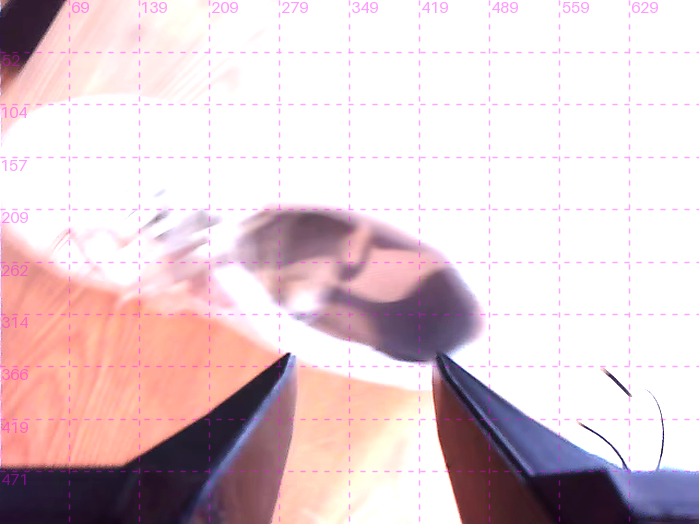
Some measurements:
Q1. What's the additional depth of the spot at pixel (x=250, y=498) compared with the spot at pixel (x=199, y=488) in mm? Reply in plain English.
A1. Around 22 millimeters, I think.

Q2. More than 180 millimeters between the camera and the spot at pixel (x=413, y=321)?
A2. Yes

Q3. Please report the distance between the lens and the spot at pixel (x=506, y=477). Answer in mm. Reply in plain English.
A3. 83 millimeters, roughly.

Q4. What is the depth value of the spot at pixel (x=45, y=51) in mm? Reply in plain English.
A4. I'd estimate 301 millimeters.

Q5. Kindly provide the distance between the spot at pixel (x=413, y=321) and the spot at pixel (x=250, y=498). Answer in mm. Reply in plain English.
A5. About 205 millimeters.

